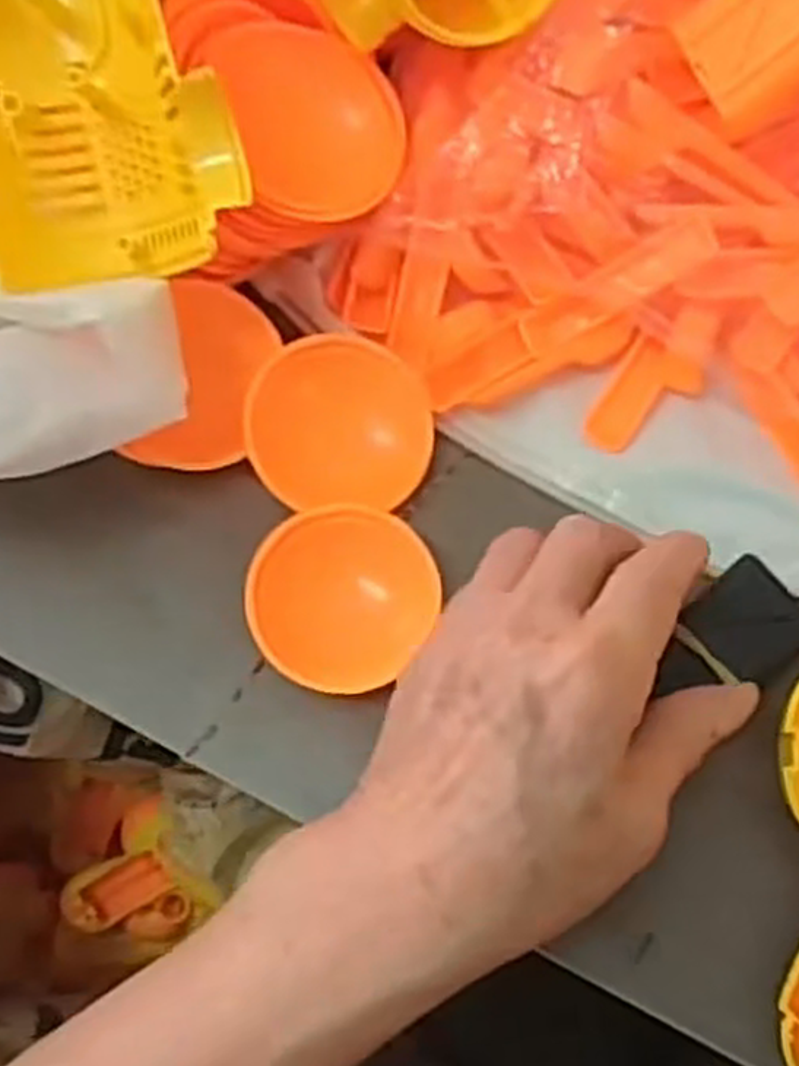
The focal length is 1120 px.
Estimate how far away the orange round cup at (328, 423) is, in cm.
33.5
